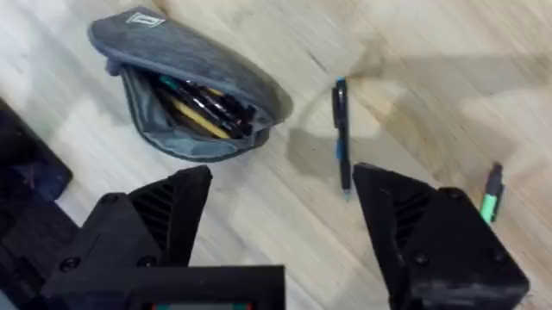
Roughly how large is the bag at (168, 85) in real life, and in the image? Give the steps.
True size ≈ 21.2 cm
Edge pixels: (90, 41), (265, 140)
Size in the image = √((265 − 90)² + (140 − 41)²) = 201 px
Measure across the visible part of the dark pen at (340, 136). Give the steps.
True size ≈ 14.1 cm
Edge pixels: (338, 78), (344, 196)
Size in the image = √((344 − 338)² + (196 − 78)²) = 118 px
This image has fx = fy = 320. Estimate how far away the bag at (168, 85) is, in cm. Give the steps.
Depth = focal length × true size ÷ size in the image = 320 × 21.2 ÷ 201 = 33.8 cm
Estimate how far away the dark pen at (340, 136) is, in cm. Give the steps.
Depth = focal length × true size ÷ size in the image = 320 × 14.1 ÷ 118 = 38.2 cm
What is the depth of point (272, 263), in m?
0.434
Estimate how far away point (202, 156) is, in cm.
34.6
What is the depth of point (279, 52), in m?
0.367
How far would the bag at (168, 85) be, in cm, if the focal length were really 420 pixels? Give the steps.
Depth = focal length × true size ÷ size in the image = 420 × 21.2 ÷ 201 = 44.3 cm
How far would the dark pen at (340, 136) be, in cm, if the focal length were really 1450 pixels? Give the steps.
Depth = focal length × true size ÷ size in the image = 1450 × 14.1 ÷ 118 = 173.3 cm
